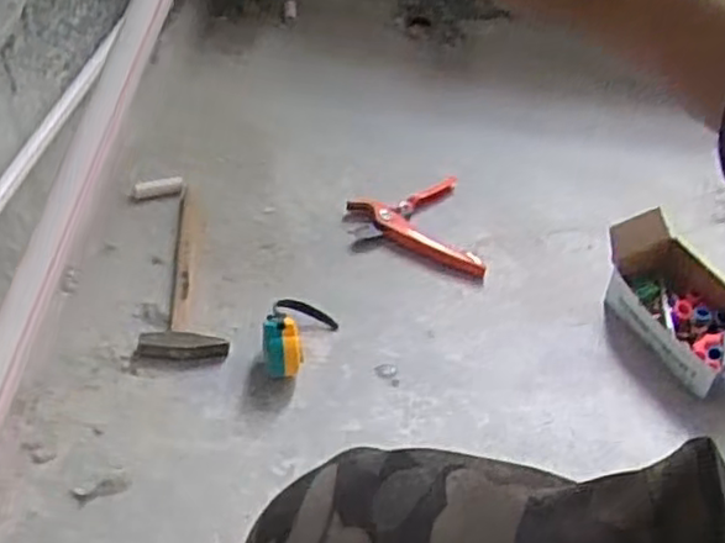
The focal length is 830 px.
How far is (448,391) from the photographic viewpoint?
3.154 feet

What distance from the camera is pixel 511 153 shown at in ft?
4.202

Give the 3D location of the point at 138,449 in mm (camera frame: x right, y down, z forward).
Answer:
(-231, 184, 859)

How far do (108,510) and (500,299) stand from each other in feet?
1.797

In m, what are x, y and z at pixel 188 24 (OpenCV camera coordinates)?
(-0.291, -0.414, 1.392)

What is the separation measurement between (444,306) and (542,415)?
19.5cm

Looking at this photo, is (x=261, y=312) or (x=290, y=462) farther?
(x=261, y=312)

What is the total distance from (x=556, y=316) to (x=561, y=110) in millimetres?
446

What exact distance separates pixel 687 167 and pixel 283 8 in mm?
743

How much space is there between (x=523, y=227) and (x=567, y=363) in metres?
0.251

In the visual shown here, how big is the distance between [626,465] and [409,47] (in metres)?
0.949

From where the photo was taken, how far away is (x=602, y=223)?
1.211m

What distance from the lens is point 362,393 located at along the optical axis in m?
0.950

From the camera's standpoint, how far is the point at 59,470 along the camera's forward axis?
0.830 meters

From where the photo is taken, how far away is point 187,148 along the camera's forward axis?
1.233m

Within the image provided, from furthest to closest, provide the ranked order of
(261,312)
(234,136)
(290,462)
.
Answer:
1. (234,136)
2. (261,312)
3. (290,462)

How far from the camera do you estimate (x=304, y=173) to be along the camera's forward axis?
48.22 inches

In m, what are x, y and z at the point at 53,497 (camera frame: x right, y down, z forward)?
(-0.299, 0.220, 0.807)

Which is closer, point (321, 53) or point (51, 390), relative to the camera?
point (51, 390)

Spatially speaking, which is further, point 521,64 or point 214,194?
point 521,64

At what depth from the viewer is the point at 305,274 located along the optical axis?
1.062 meters

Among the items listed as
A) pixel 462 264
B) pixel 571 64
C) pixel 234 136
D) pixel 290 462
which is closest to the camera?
pixel 290 462

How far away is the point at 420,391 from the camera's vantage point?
0.957 m
